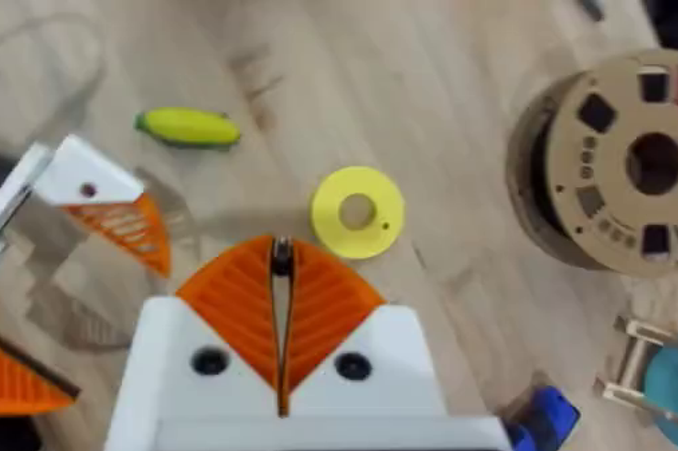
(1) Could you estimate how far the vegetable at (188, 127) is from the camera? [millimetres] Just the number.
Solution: 433
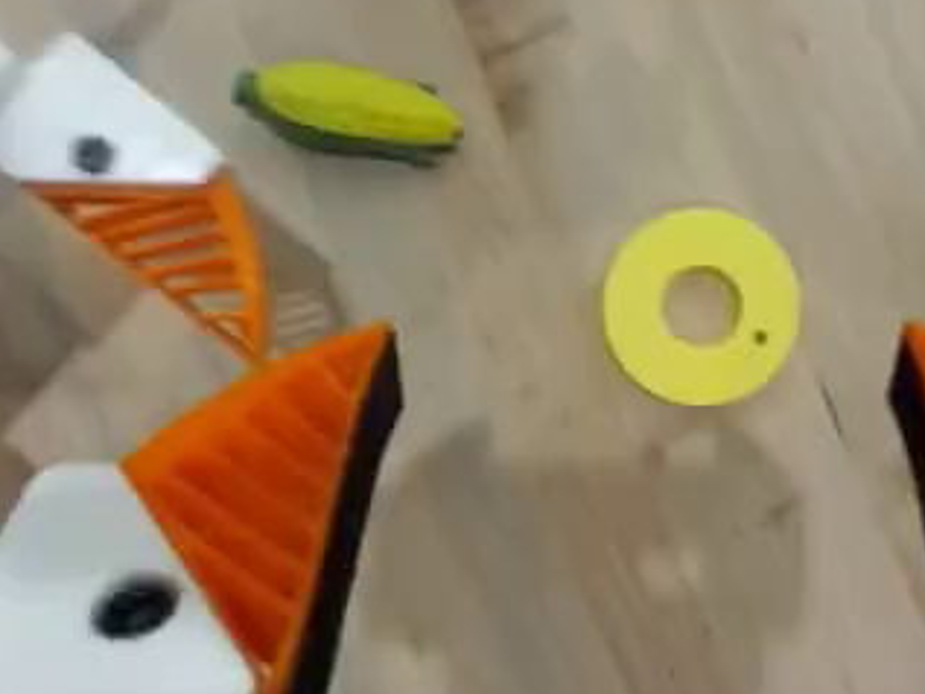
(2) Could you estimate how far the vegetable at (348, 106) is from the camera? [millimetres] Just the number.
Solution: 444
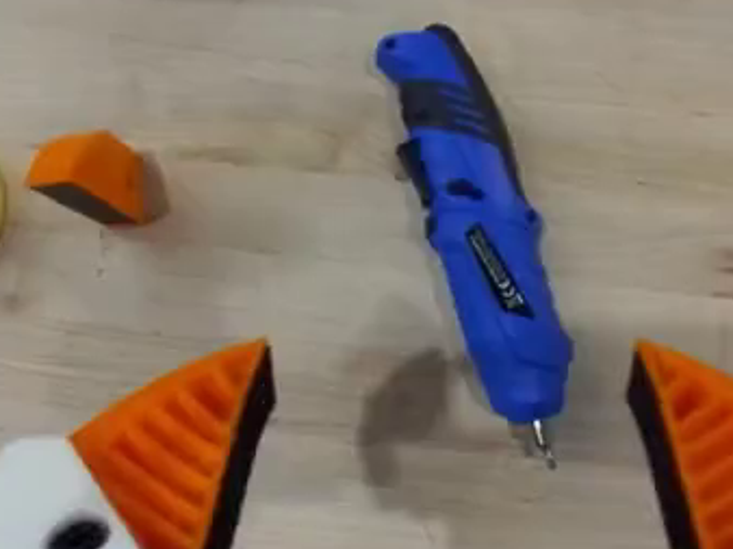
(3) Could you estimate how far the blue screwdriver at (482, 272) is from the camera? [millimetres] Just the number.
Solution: 371
